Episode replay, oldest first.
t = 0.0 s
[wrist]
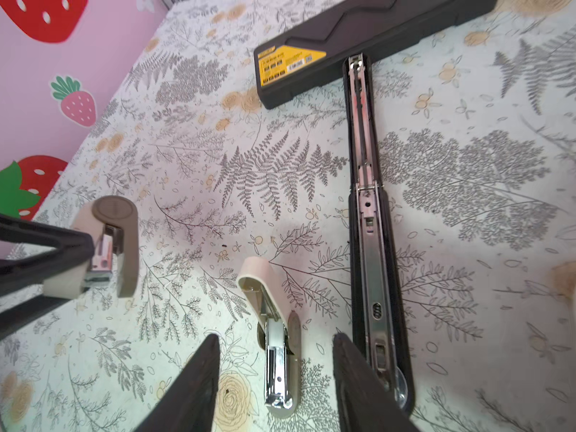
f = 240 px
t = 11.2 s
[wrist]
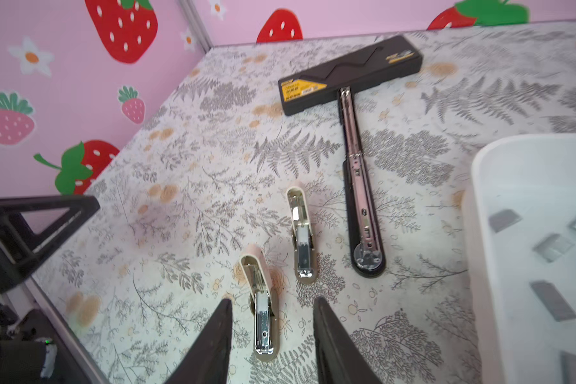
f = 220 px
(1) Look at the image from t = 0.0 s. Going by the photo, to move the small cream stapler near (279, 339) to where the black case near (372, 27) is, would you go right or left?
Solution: right
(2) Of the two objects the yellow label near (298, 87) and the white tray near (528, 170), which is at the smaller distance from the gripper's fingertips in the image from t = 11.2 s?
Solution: white tray
